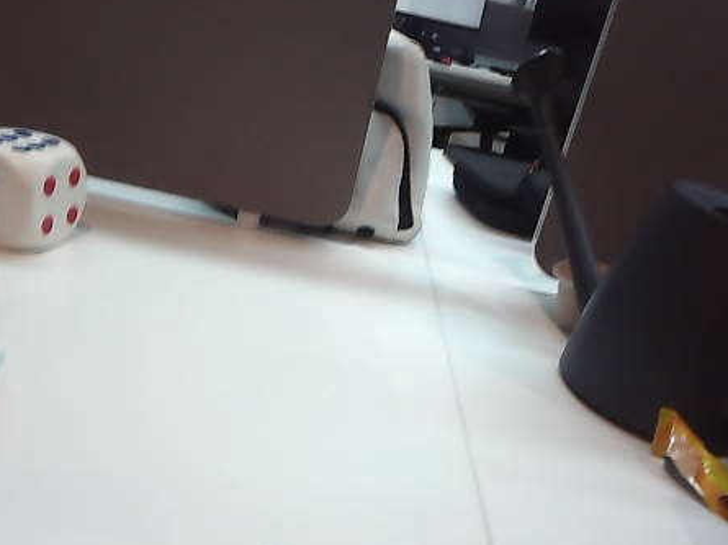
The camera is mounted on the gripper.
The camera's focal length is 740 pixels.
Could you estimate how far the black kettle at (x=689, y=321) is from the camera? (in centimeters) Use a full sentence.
In this image, the depth of the black kettle at (x=689, y=321) is roughly 53 cm.
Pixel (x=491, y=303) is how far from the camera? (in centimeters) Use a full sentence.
Looking through the camera, pixel (x=491, y=303) is about 75 cm away.
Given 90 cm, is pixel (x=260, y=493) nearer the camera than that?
Yep.
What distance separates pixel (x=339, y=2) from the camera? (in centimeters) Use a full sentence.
In this image, the depth of pixel (x=339, y=2) is roughly 69 cm.
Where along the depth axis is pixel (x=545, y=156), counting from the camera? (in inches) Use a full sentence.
The camera sees pixel (x=545, y=156) at a depth of 28 in.
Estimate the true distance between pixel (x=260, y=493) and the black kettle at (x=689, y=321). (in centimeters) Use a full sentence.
Between pixel (x=260, y=493) and the black kettle at (x=689, y=321), the distance is 33 cm.
